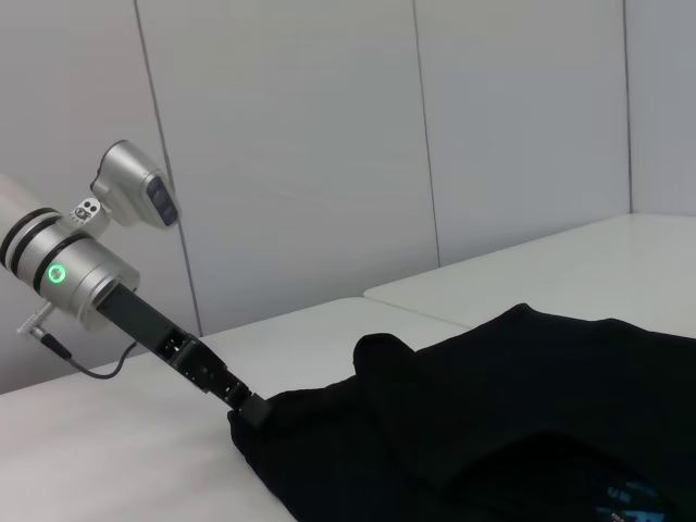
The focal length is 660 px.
**Question:** What's the camera depth reading for point x=440, y=165?
[1] 41.0 inches [2] 69.4 inches [3] 24.2 inches [4] 117.6 inches
**Answer:** [1]

**Question:** What's the camera depth reading for point x=170, y=70?
[1] 33.4 inches [2] 208.4 inches [3] 61.5 inches [4] 113.2 inches
**Answer:** [1]

**Question:** What's the camera depth reading for the panelled white wall at pixel x=327, y=143?
[1] 20.3 inches [2] 37.6 inches
**Answer:** [2]

**Question:** What's the camera depth reading for point x=63, y=37?
[1] 31.1 inches [2] 15.1 inches [3] 7.3 inches [4] 3.5 inches
**Answer:** [1]

**Question:** What's the camera depth reading for point x=643, y=494?
[1] 7.4 inches [2] 15.0 inches [3] 30.4 inches [4] 61.6 inches
**Answer:** [2]

**Question:** What's the camera depth reading for point x=600, y=335?
[1] 16.4 inches [2] 39.0 inches [3] 25.3 inches
**Answer:** [3]

**Question:** I'd like the distance from the camera to point x=317, y=65.
[1] 36.7 inches [2] 65.4 inches
**Answer:** [1]

